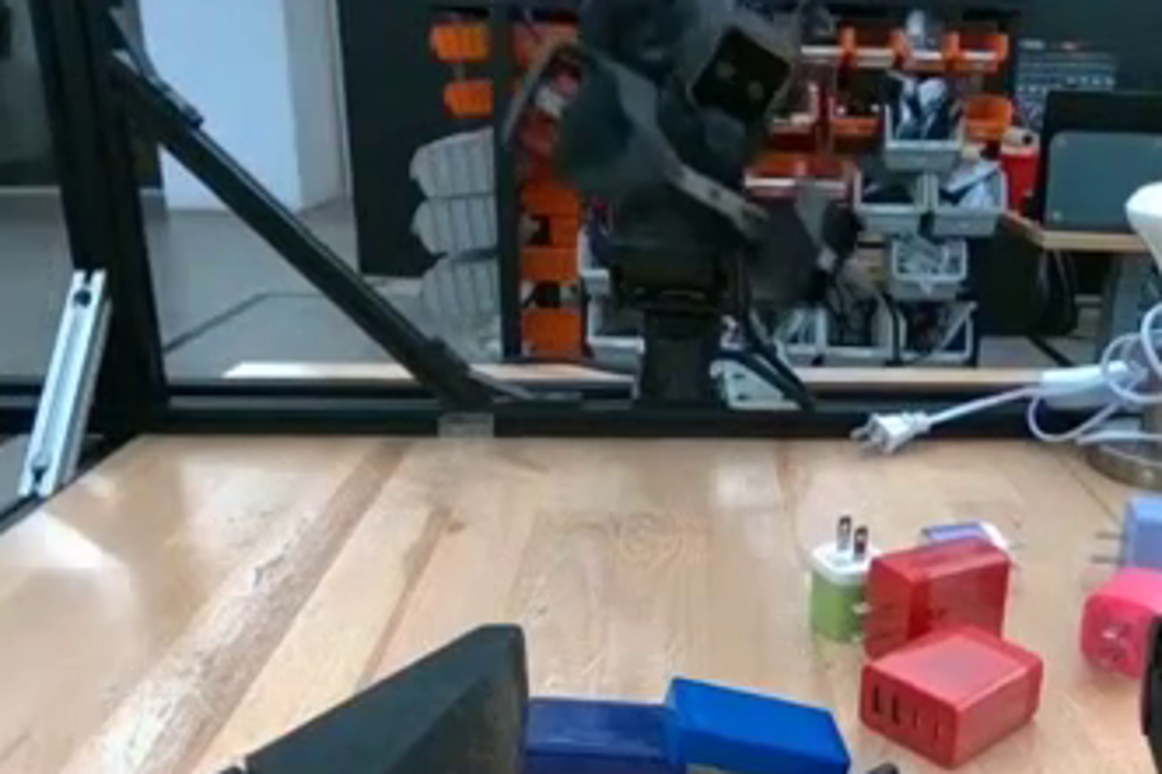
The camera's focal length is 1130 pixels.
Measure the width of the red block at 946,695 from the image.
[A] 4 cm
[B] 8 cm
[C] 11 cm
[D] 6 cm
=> D
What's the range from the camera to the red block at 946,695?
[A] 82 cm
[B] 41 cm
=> B
